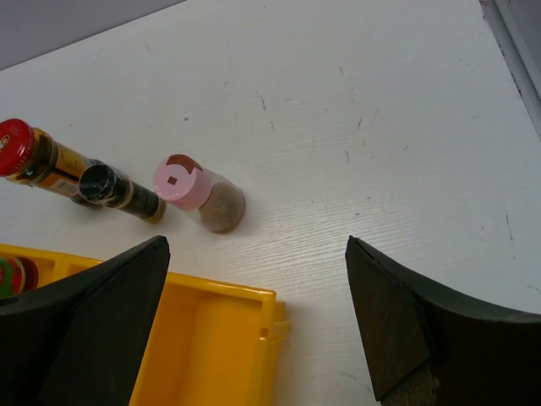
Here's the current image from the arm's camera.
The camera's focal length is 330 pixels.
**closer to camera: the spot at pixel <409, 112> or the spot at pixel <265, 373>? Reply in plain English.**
In the depth comparison of the spot at pixel <409, 112> and the spot at pixel <265, 373>, the closer one is the spot at pixel <265, 373>.

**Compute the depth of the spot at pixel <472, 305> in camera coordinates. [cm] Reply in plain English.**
The distance from the camera to the spot at pixel <472, 305> is 7.5cm.

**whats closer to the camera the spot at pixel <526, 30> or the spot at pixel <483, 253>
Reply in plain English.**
Of the spot at pixel <526, 30> and the spot at pixel <483, 253>, the lower depth value goes to the spot at pixel <483, 253>.

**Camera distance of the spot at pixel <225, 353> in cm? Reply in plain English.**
The spot at pixel <225, 353> appears at a camera distance of 35.6cm.

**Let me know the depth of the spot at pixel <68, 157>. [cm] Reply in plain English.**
The spot at pixel <68, 157> lies at roughly 39.1cm from the camera.

